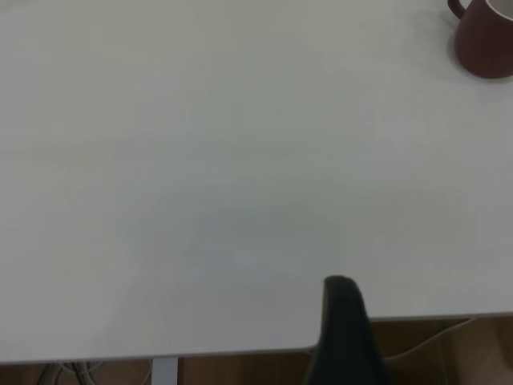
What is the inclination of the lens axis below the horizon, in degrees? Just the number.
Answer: 65
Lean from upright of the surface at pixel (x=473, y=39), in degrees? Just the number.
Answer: 1
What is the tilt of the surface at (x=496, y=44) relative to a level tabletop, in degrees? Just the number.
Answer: 89
